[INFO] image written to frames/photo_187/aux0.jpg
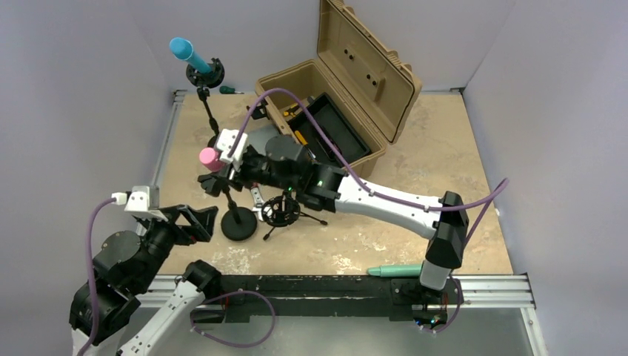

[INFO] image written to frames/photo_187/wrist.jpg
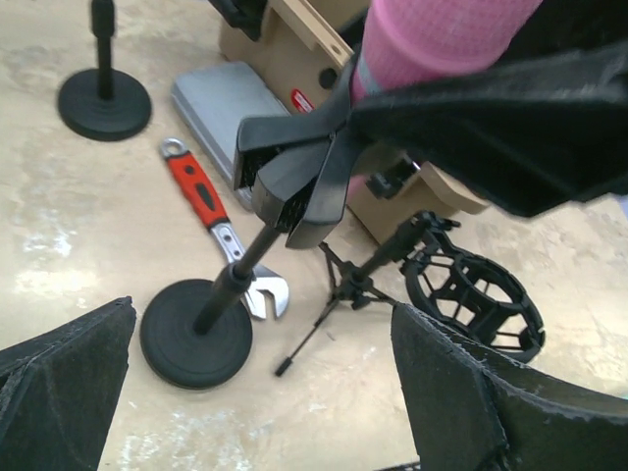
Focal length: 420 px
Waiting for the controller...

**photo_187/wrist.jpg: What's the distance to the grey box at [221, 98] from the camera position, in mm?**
524 millimeters.

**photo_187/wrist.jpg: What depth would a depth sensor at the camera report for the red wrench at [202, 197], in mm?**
Maybe 483 millimeters.

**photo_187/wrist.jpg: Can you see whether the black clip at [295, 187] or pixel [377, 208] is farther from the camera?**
It would be pixel [377, 208].

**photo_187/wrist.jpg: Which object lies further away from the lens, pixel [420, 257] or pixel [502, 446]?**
Farther: pixel [420, 257]

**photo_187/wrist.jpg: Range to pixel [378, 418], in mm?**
It's roughly 457 millimeters from the lens.

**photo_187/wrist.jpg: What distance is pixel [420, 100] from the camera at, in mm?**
Roughly 137 millimeters from the viewpoint.

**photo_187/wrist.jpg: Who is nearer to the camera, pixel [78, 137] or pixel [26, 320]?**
Pixel [26, 320], it seems.

